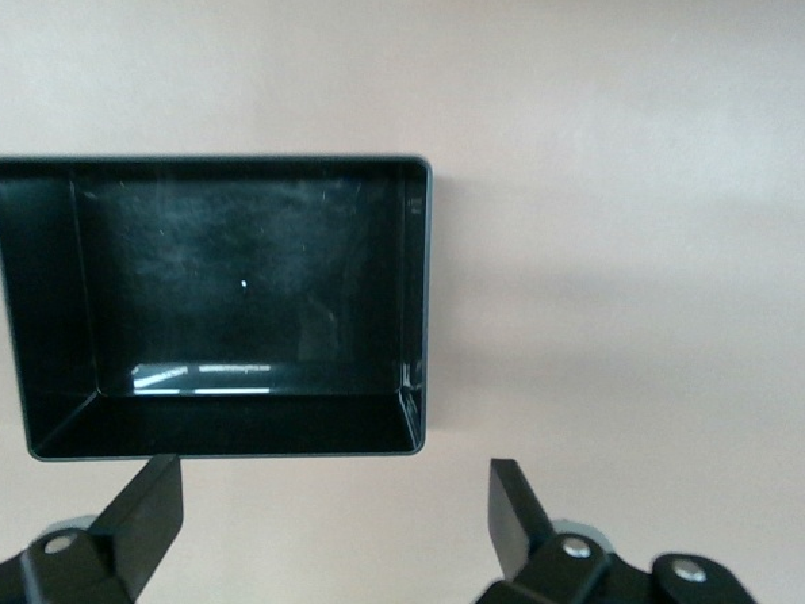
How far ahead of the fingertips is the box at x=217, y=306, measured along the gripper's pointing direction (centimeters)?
32.5

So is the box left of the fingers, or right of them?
left

